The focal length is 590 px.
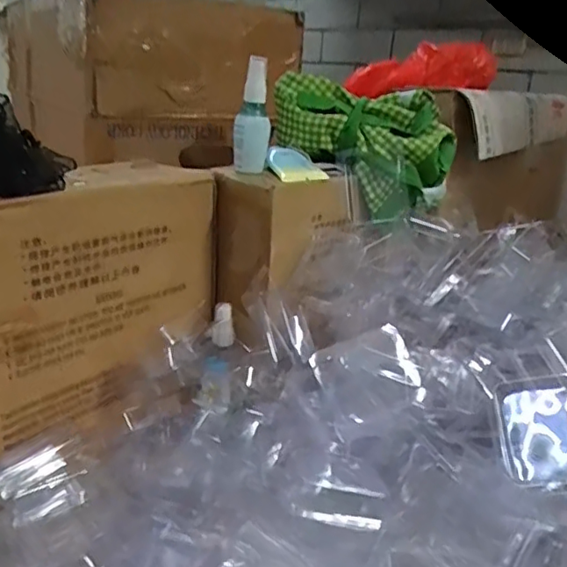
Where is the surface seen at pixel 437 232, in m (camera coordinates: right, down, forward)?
(0.162, -0.054, 0.619)

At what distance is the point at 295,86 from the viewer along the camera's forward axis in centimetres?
71.1

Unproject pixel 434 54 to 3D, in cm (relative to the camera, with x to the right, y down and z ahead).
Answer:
(20.5, -31.1, 80.1)

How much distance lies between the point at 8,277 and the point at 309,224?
0.312 meters

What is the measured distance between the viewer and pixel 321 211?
2.153 feet

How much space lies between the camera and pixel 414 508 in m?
0.488

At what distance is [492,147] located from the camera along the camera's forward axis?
0.765 m

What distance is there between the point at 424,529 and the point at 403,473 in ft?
0.151

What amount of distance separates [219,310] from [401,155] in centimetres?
27.0

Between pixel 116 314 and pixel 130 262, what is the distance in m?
0.053

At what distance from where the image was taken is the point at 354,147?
693 millimetres

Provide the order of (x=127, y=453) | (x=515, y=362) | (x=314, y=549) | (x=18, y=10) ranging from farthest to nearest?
(x=18, y=10) > (x=127, y=453) > (x=515, y=362) > (x=314, y=549)

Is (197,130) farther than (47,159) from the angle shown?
Yes

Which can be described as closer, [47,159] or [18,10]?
[47,159]

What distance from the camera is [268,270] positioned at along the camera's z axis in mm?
607

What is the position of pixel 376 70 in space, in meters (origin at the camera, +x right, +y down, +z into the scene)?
(0.130, -0.299, 0.827)

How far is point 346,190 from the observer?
67.5 centimetres

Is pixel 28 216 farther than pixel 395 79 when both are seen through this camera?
No

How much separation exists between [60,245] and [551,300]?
1.621 ft

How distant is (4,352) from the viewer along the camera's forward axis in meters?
0.491

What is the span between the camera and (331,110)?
709mm

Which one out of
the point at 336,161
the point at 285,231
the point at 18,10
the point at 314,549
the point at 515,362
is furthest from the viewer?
the point at 18,10

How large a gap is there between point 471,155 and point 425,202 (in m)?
0.123
